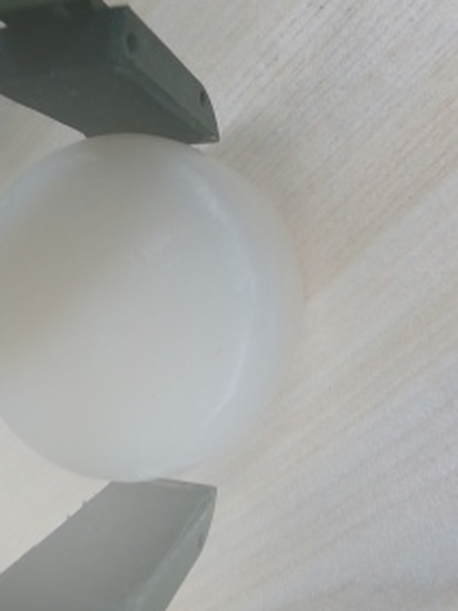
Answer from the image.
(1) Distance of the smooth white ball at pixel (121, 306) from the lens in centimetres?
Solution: 7.6 cm or so.
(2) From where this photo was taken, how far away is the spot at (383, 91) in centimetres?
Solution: Depth: 10.1 cm.
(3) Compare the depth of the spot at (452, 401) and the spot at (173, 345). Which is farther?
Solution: That's the spot at (452, 401).
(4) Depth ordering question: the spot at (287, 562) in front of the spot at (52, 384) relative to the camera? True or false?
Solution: False
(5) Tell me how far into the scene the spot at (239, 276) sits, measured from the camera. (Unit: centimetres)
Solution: That's 7.3 cm.
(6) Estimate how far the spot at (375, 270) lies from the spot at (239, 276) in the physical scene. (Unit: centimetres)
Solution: About 4.4 cm apart.
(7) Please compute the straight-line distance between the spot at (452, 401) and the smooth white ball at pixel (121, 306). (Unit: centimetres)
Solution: About 7.3 cm apart.
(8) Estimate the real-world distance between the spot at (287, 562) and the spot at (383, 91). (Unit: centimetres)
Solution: Approximately 11.1 cm.
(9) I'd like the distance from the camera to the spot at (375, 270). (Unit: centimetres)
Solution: The camera is 10.5 cm from the spot at (375, 270).
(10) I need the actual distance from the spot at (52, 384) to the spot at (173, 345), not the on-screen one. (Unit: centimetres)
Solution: Just about 2.2 cm.
